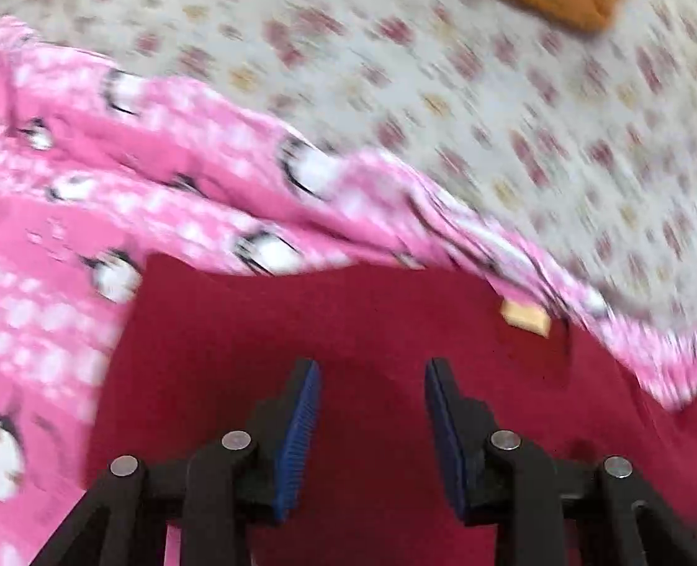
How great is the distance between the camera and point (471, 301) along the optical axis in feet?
0.948

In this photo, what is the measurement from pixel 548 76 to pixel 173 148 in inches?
14.45

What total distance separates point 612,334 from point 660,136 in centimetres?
24.9

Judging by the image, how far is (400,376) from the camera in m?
0.224

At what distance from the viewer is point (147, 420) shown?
14.3 centimetres

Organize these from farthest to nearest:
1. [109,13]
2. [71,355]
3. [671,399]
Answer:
[671,399], [109,13], [71,355]

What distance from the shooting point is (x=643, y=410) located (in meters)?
0.272

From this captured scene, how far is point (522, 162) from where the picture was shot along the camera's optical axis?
324 mm

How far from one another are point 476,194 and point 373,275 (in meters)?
0.122

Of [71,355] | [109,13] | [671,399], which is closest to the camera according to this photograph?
[71,355]

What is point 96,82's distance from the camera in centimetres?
25.8

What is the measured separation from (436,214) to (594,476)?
10.25 inches

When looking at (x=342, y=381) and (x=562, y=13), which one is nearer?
(x=342, y=381)

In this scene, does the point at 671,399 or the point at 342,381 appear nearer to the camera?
the point at 342,381

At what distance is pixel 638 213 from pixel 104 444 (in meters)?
0.516

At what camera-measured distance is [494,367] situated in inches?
10.13

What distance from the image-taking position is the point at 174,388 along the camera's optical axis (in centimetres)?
15.9

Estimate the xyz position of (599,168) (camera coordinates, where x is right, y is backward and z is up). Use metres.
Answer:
(0.273, -0.338, 0.124)

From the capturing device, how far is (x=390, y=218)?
30.4 cm

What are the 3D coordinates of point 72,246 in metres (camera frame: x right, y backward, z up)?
(-0.191, -0.212, 0.023)

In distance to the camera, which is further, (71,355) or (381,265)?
(381,265)

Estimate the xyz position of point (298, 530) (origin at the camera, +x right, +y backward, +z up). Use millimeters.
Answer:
(-24, -141, -108)

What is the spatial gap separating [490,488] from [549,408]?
22.1cm
